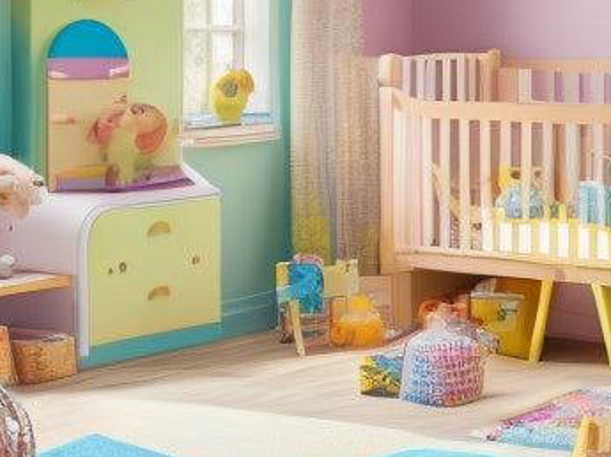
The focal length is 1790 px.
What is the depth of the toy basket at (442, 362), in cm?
485.2
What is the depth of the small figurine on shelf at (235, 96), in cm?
581.6
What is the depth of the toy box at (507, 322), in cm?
562.9
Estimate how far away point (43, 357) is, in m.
4.980
